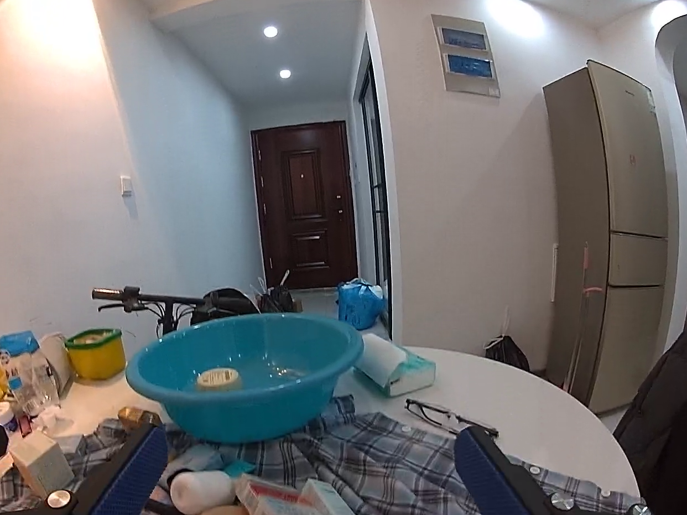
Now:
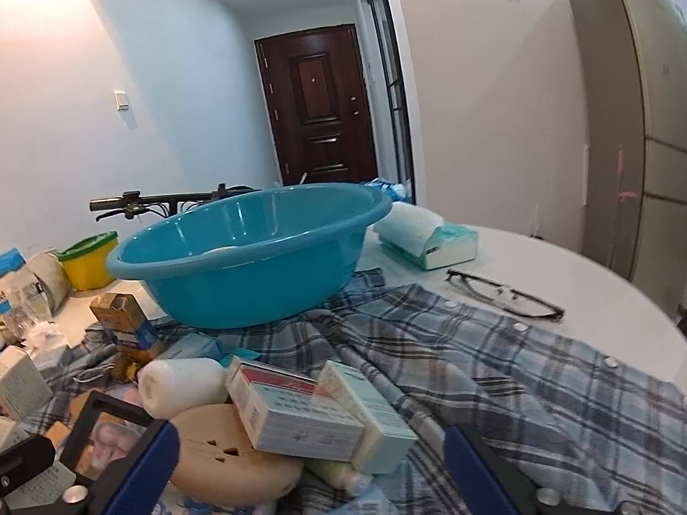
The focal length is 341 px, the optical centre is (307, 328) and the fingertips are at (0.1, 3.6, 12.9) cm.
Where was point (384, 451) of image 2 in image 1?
out of view
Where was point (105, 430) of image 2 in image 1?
out of view
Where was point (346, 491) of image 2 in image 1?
out of view
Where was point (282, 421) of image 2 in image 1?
out of view
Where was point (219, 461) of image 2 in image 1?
out of view
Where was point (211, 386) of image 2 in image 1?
[224, 492]
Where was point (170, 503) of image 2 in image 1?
out of view
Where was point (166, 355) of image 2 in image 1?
[181, 461]
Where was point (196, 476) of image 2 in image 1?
out of view
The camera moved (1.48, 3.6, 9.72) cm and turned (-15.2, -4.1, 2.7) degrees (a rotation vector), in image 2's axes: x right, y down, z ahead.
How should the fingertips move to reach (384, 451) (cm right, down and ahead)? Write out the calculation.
Match in image 1: out of view, so can't triangulate
Depth by eye ≈ 16.7 cm
Right of the camera ≈ 4.0 cm
Down from the camera ≈ 6.4 cm
Offset = (right, down, depth) − fingertips = (4.0, 6.4, 16.7) − (0.1, 3.6, 12.9) = (3.9, 2.8, 3.8) cm
If I closed now, would that point be between the fingertips? no
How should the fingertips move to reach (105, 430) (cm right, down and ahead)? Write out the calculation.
Match in image 1: out of view, so can't triangulate
Depth by eye ≈ 20.3 cm
Right of the camera ≈ -14.4 cm
Down from the camera ≈ 7.2 cm
Offset = (right, down, depth) − fingertips = (-14.4, 7.2, 20.3) − (0.1, 3.6, 12.9) = (-14.5, 3.6, 7.4) cm
If I closed now, would that point be between the fingertips? no
